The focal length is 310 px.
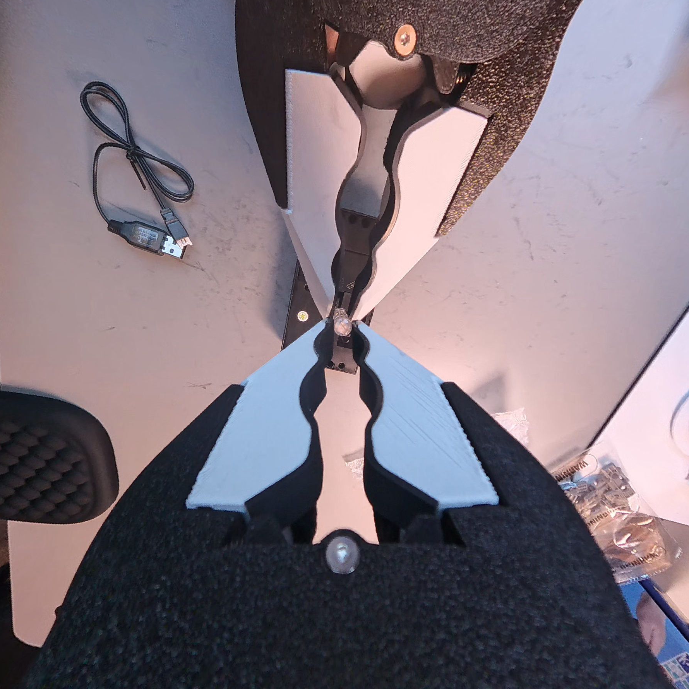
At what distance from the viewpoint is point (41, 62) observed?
187mm

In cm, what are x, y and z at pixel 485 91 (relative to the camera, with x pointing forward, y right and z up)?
(9.8, 4.3, 7.8)

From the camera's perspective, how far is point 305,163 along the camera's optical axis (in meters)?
0.11

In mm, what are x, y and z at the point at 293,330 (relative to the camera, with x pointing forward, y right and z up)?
(215, -35, 9)

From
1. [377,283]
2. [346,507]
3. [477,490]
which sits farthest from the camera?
[346,507]

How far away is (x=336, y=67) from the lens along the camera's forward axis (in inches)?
4.11

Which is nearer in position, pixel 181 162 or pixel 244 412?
pixel 244 412

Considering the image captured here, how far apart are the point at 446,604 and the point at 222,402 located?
6.9cm

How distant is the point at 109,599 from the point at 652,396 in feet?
1.16

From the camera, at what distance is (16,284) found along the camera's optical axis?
22.9cm

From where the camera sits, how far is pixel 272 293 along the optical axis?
231 mm

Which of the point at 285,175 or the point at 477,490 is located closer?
the point at 477,490

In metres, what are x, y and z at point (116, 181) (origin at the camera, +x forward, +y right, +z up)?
(0.207, -0.148, 0.105)

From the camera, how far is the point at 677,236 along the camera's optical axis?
0.22m

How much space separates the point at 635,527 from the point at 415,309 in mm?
293

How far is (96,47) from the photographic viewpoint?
0.606 feet

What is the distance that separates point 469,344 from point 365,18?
0.663 feet

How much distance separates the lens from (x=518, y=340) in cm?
24.1

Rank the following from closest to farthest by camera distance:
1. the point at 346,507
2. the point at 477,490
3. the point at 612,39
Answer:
the point at 477,490 < the point at 612,39 < the point at 346,507

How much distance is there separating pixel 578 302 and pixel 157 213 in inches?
12.02

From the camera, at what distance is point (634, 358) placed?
0.24 metres

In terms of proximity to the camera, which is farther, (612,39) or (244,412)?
(612,39)

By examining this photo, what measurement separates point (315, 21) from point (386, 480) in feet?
0.40
